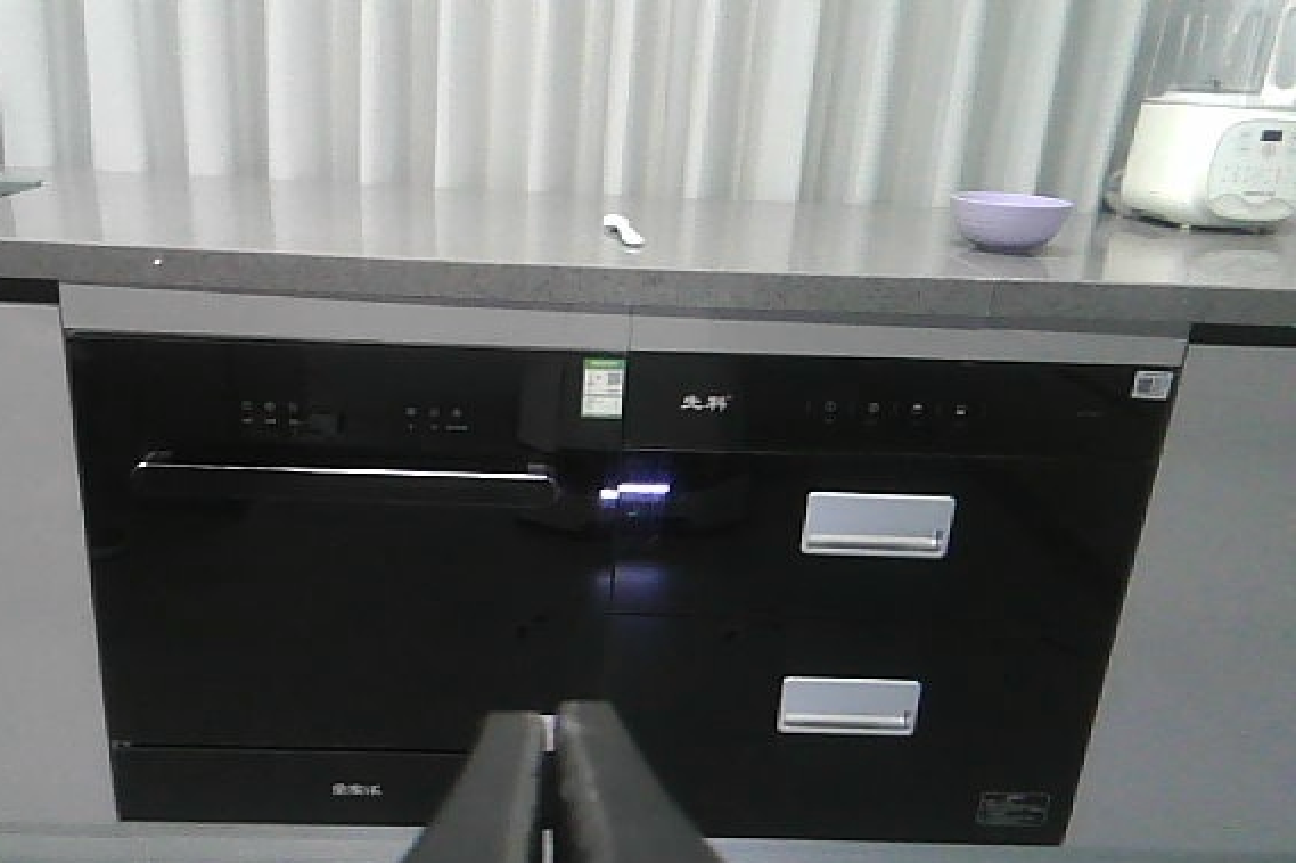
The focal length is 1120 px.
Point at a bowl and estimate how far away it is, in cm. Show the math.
Position in the image: (1001, 222)
Endpoints: (1011, 194), (1011, 251)
Size in pixels = 251 - 194 = 57 px
True size ~ 6.3 cm
Depth = focal length * true size / size in pixels = 1120 * 6.3 / 57 = 123.8 cm
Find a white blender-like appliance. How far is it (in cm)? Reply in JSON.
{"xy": [1212, 153], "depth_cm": 151.1}
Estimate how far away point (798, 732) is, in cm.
135.9
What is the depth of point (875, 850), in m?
1.432
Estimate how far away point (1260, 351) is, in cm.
118.1
